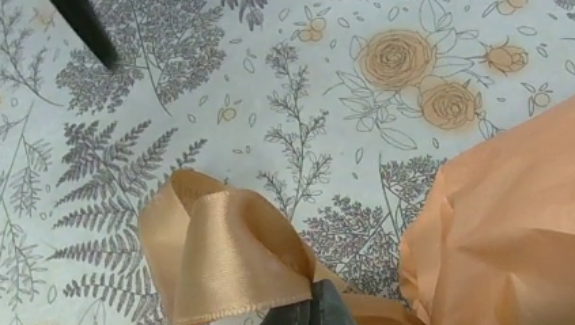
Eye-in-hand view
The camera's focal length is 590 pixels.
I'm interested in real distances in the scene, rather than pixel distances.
The estimated distance from the point at (434, 19) to the point at (476, 48) is 0.03 m.
Checking the point at (412, 269) against the point at (68, 37), the one with less depth is the point at (412, 269).
The depth at the point at (434, 19) is 0.32 m.
In this image, the depth of the point at (488, 19) is roughly 0.31 m.
From the viewpoint of this photo, the point at (476, 48) is 0.30 m away.
The picture puts the point at (328, 128) at a depth of 0.30 m.
In this image, the depth of the point at (358, 31) is roughly 0.33 m.
